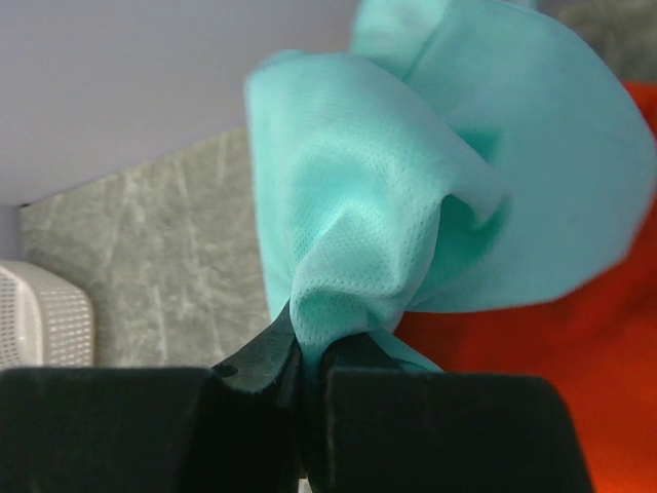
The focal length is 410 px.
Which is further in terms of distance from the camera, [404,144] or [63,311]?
[63,311]

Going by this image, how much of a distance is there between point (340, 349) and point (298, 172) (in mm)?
68

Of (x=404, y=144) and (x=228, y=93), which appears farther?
(x=228, y=93)

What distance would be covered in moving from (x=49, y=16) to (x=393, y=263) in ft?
0.871

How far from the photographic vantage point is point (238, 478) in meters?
0.044

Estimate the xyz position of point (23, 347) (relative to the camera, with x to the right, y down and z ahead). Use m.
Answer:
(-0.612, 0.201, 0.779)

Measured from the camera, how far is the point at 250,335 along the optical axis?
0.440m

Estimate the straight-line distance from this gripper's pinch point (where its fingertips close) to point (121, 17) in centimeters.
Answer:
21.9

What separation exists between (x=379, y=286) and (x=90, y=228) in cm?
66.6

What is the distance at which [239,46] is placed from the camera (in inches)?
11.21

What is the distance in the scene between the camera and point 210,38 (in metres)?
0.272

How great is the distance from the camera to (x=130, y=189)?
0.567 m

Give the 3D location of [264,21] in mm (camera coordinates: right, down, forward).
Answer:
(-46, -143, 257)

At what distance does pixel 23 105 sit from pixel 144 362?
1.169 feet

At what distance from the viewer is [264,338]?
9.4 cm

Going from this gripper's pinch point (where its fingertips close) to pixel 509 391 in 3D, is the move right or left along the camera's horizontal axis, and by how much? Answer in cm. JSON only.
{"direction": "right", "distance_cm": 1.9}

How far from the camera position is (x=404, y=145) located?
113mm

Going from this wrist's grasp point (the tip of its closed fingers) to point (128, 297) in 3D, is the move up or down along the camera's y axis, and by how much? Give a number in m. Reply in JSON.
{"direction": "down", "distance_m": 0.058}

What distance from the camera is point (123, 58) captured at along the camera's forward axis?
288mm

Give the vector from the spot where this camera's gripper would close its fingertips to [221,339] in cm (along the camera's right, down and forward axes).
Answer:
(-12.9, 9.2, 31.9)

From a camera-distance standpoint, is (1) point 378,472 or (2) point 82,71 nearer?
(1) point 378,472

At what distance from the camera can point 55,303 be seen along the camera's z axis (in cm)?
58.2

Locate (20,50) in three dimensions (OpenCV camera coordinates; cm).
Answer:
(-21.4, -13.1, 27.0)

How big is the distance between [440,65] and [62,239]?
751mm

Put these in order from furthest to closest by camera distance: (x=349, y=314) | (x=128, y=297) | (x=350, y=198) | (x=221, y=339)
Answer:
(x=128, y=297), (x=221, y=339), (x=350, y=198), (x=349, y=314)

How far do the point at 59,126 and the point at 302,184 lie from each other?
40.1cm

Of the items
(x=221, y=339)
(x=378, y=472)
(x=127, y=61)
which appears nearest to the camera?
(x=378, y=472)
